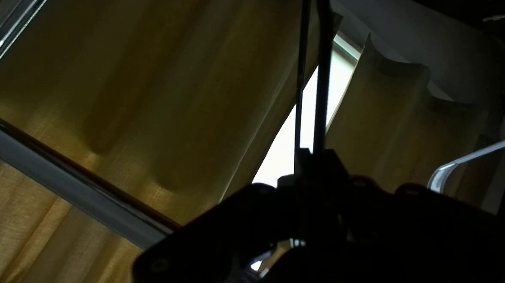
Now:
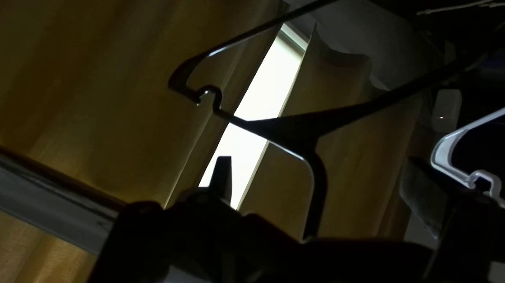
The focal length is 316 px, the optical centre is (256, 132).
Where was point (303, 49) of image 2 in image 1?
[355, 58]
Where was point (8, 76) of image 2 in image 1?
[95, 90]
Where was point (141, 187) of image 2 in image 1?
[198, 188]
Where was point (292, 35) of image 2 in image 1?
[344, 46]
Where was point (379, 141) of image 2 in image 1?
[436, 154]
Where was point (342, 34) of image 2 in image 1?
[399, 43]
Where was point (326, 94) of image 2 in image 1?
[379, 104]
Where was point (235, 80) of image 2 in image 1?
[286, 91]
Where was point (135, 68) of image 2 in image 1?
[196, 81]
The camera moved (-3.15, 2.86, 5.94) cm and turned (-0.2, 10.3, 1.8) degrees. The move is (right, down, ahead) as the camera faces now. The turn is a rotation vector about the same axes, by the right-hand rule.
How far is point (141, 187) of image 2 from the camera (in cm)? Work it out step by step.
Same point in image 1: (198, 188)
Lens distortion: small
Without the rotation = (198, 188) rotated by (0.2, -10.3, -1.8) degrees = (139, 192)
Disparity in y = 192 - 187 = 5 px, too small to triangulate
Depth ~ 91.3 cm
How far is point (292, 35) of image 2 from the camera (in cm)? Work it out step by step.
Same point in image 1: (344, 46)
Lens distortion: small
Without the rotation = (344, 46) rotated by (0.2, -10.3, -1.8) degrees = (283, 46)
Disparity in y = 46 - 35 = 11 px
Pixels from centre = 46 - 132 = -86 px
Depth = (focal length * move down - pixels from centre * move ahead) / disparity = (316 * 2.86 - (-86) * 5.94) / 11 = (903.76 - (-510.84)) / 11 = 1414.6 / 11 = 128.6 cm
